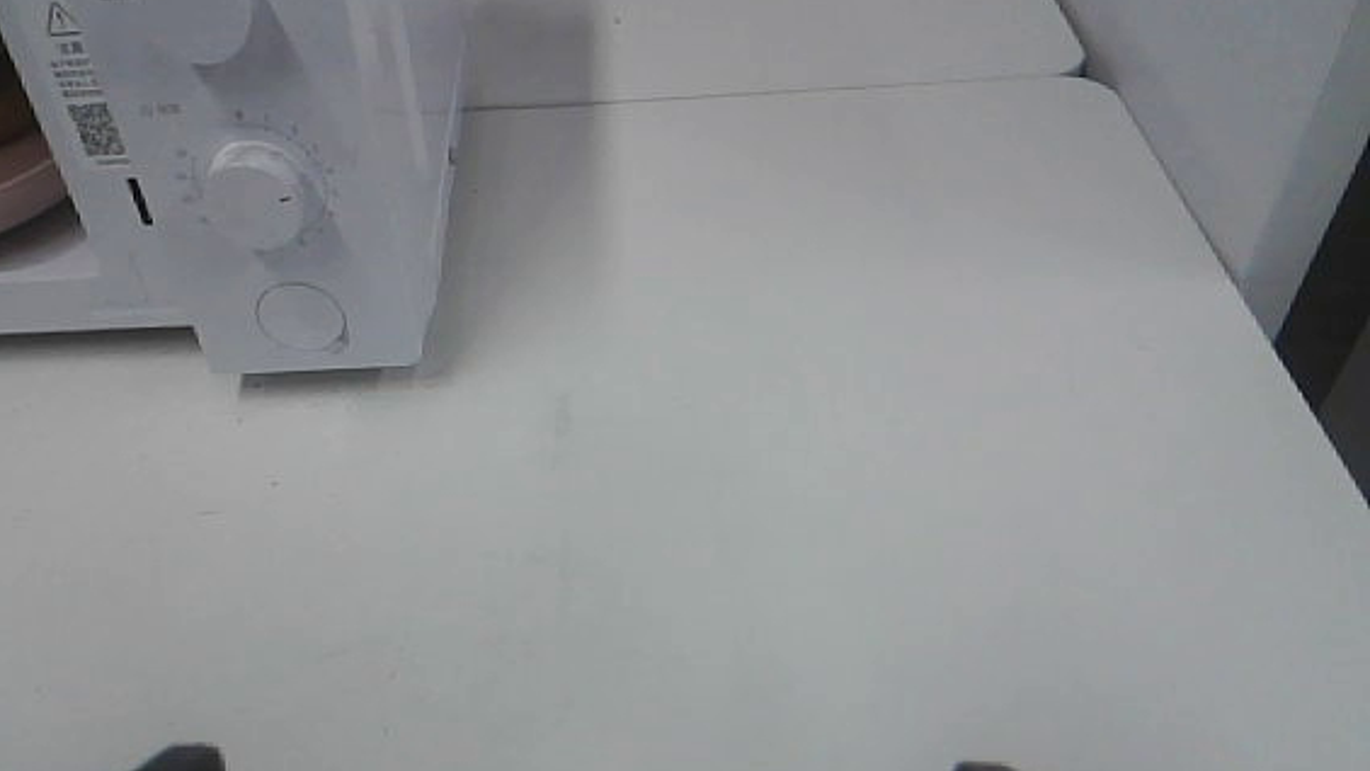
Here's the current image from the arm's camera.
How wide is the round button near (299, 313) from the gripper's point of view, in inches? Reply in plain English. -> I'd estimate 1.4 inches.
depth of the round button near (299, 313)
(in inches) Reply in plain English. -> 19.4 inches, roughly.
